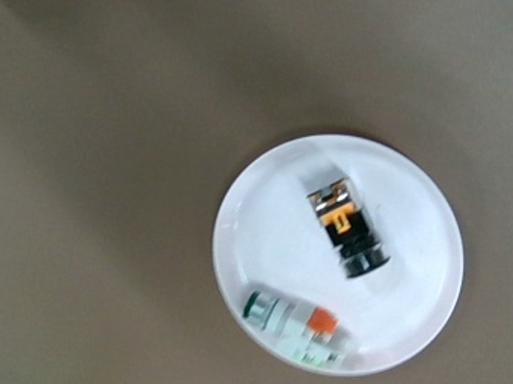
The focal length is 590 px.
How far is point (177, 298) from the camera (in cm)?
48.7
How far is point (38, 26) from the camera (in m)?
0.47
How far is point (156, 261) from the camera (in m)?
0.48
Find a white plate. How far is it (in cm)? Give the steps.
Pixel: (270, 243)
Edges: (213, 256), (462, 256)
Size in pixels = 462 - 213 = 249 px
Real size ~ 18.5 cm
Distance = focal length * real size / size in pixels = 590 * 18.5 / 249 = 43.8 cm
